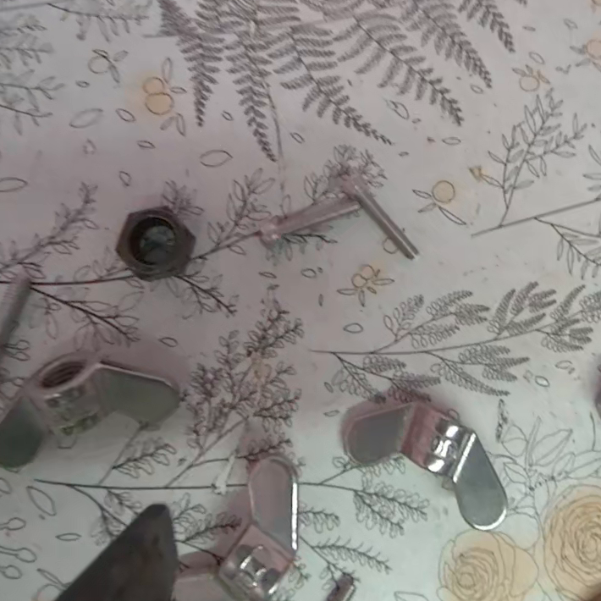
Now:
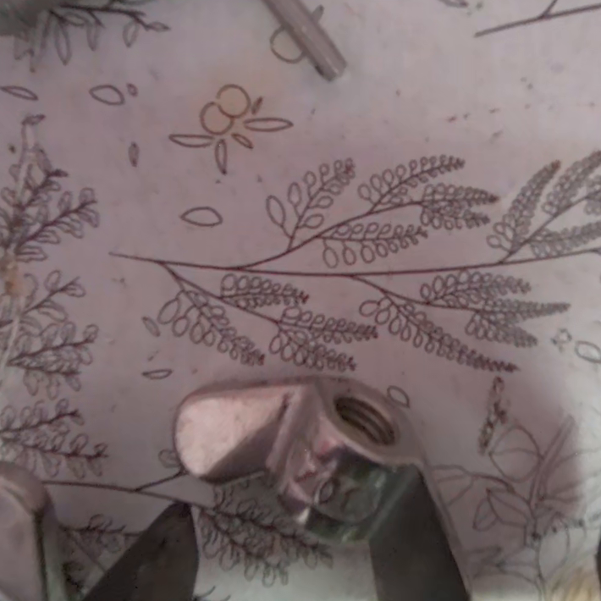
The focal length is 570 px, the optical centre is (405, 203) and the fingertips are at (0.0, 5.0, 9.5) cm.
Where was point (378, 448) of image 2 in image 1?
[458, 423]
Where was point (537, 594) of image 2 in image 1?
[537, 525]
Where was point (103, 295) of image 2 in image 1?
[304, 373]
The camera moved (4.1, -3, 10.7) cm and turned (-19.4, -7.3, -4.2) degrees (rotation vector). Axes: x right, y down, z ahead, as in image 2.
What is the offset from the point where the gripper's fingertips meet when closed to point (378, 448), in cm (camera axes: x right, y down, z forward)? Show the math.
Match in image 1: (458, 423)
Lens distortion: small
Without the rotation = (458, 423) rotated by (19.4, 7.3, 4.2) degrees = (518, 228)
Shift in y = 228 - 448 = -220 px
Pixels from centre = 228 - 203 = 25 px
Depth = (focal length × move down - pixels from centre × move ahead) / shift = (570 × (-3) - 25 × 10.7) / (-220) = (-1710 - 267.5) / (-220) = -1977.5 / (-220) = 9.0 cm
Right of the camera ≈ -0.4 cm
Down from the camera ≈ 3.6 cm
Offset = (right, down, depth) - fingertips = (-0.4, 3.6, 9.0) - (0.0, 5.0, 9.5) = (-0.4, -1.4, -0.5) cm
Would the fingertips close on that exact spot? maybe
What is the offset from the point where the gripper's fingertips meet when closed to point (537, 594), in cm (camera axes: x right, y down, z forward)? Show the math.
Match in image 1: (537, 525)
Lens distortion: small
Without the rotation = (537, 525) rotated by (19.4, 7.3, 4.2) degrees = (580, 321)
Shift in y = 321 - 594 = -273 px
Pixels from centre = 321 - 203 = 118 px
Depth = (focal length × move down - pixels from centre × move ahead) / shift = (570 × (-3) - 118 × 10.7) / (-273) = (-1710 - 1262.6) / (-273) = -2972.6 / (-273) = 10.9 cm
Right of the camera ≈ 2.5 cm
Down from the camera ≈ 7.0 cm
Offset = (right, down, depth) - fingertips = (2.5, 7.0, 10.9) - (0.0, 5.0, 9.5) = (2.5, 2.0, 1.4) cm
Would the fingertips close on that exact spot? no
